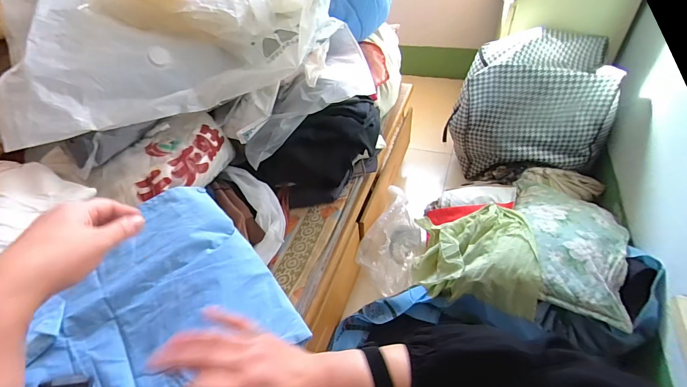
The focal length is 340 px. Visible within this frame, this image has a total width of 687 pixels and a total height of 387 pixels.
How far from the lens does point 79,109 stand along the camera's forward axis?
1.973ft

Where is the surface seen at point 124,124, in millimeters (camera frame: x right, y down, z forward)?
(-412, -131, 633)

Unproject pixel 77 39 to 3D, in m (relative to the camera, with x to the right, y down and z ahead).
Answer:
(-0.498, -0.287, 0.628)

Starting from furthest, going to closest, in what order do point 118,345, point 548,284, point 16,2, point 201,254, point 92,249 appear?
point 548,284 → point 16,2 → point 201,254 → point 118,345 → point 92,249

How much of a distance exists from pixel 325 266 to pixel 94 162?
0.53 m

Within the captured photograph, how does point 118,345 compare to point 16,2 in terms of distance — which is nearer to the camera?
point 118,345

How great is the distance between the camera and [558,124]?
51.05 inches

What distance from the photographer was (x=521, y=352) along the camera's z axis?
298 mm

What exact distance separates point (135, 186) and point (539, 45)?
1.42 m

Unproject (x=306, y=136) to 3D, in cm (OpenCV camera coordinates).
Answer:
(-10.0, -15.6, 91.9)

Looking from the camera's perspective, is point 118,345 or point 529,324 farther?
point 529,324

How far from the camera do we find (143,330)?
0.39m

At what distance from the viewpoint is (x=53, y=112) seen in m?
0.58

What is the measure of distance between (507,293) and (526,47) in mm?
933

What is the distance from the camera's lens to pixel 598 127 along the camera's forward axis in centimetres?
125.4

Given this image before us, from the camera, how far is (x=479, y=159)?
1.50 meters

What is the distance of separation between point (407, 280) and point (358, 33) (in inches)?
33.41

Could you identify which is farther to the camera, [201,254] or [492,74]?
[492,74]

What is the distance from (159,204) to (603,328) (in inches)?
41.31

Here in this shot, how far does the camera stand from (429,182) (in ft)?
5.95

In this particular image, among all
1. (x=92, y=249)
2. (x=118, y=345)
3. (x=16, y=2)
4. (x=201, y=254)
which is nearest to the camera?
(x=92, y=249)

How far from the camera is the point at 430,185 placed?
71.32 inches

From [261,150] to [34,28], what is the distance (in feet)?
1.53
